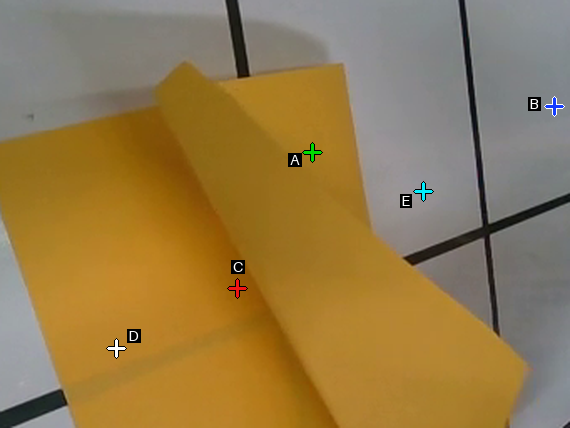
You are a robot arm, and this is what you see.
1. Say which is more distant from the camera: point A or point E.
point E
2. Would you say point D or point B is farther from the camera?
point B
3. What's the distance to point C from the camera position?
approx. 0.167 meters
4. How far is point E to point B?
approx. 0.096 meters
